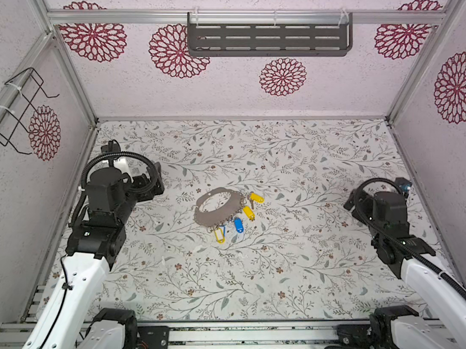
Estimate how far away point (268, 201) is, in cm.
101.1
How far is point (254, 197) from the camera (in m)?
1.019
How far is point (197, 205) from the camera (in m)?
0.990
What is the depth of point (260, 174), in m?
1.078
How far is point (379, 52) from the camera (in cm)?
107.0
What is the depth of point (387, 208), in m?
0.650
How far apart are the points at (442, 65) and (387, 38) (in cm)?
19.0
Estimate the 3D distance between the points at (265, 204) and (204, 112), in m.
0.471
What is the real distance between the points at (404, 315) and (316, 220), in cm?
35.1
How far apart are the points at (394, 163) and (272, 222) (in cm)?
49.7
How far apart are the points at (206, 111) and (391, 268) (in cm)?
85.4
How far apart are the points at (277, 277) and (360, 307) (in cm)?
21.8
